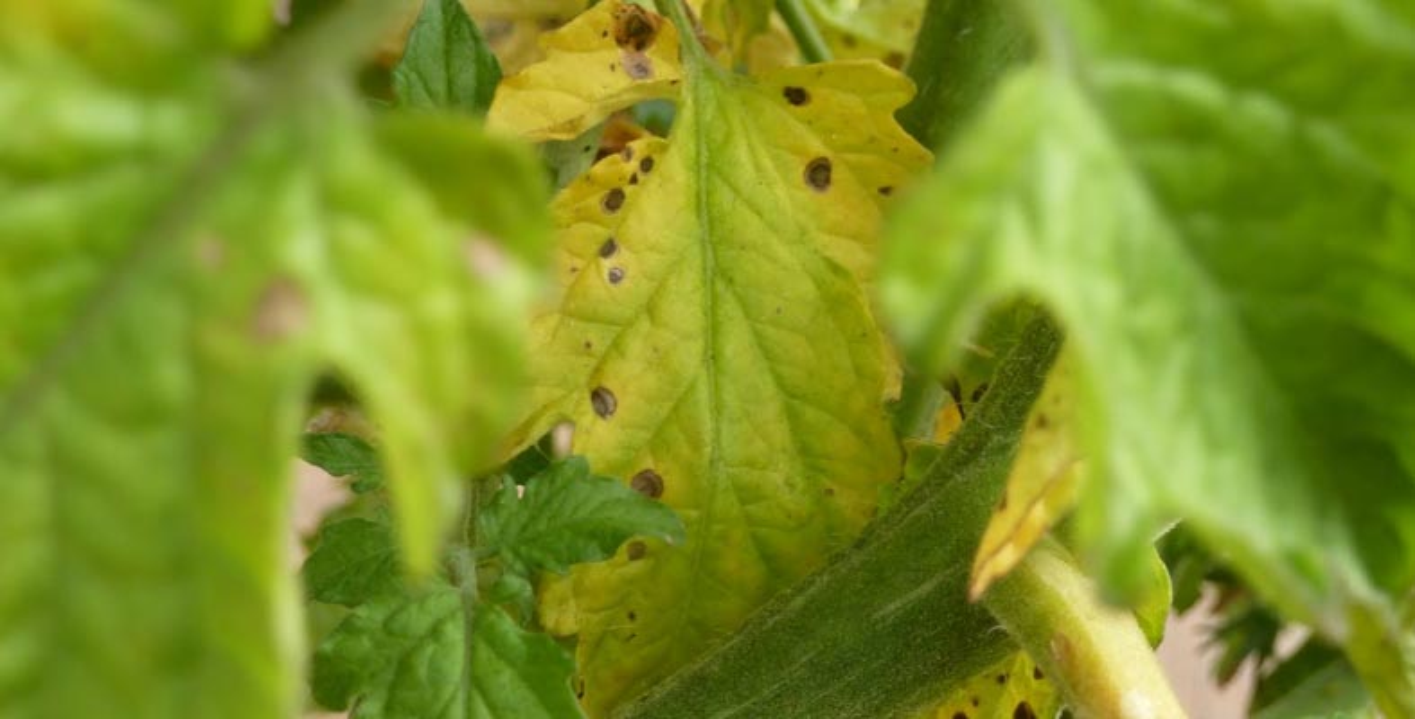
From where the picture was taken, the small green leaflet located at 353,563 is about 31.3 centimetres away.
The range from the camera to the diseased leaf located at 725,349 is 32.9 centimetres.
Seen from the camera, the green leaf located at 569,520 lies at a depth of 30.9 centimetres.
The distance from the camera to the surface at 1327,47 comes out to 23.3 centimetres.
